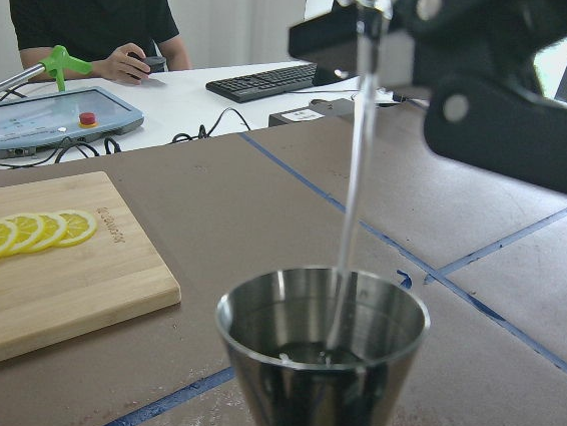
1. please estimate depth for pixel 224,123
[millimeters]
About 1047 millimeters from the camera.
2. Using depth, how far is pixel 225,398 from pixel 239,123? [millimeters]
About 802 millimeters, straight-line.
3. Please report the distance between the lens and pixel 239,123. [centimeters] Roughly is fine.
Roughly 106 centimeters.
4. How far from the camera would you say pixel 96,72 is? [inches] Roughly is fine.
Close to 49 inches.
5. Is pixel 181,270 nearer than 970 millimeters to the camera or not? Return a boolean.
true
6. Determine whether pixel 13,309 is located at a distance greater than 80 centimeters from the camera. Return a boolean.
false
